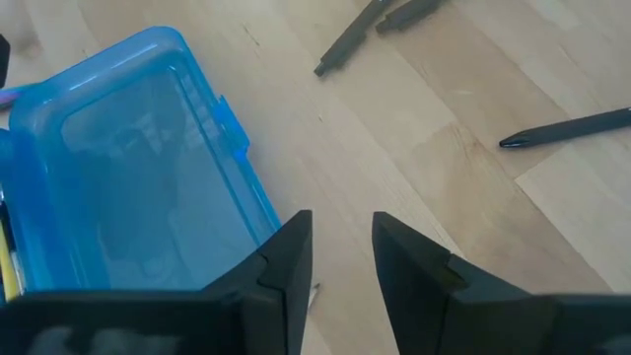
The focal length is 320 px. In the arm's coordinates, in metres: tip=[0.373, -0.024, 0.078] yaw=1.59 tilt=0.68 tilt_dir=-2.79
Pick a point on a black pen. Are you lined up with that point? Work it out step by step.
Black pen: pixel (607, 121)
Where the gripper would land if lowered vertically: (370, 247)
Gap right in the picture ≈ 0.132 m
Gap up in the picture ≈ 0.064 m
Picture right, in the arm's axes = (cos(yaw), sin(yaw)) = (cos(1.59), sin(1.59)) = (-0.019, 1.000)
Picture up, in the arm's axes = (-sin(yaw), cos(yaw)) = (-1.000, -0.019)
Move = gap right × picture right + gap up × picture up = 0.132 × (-0.019, 1.000) + 0.064 × (-1.000, -0.019) = (-0.067, 0.131) m
Target = tip + move = (0.373, -0.024) + (-0.067, 0.131) = (0.306, 0.107) m
Length of the move = √((-0.067)² + 0.131²) = 0.147 m
Lined up (within 0.02 m)? 0.147 ≥ 0.02, so no
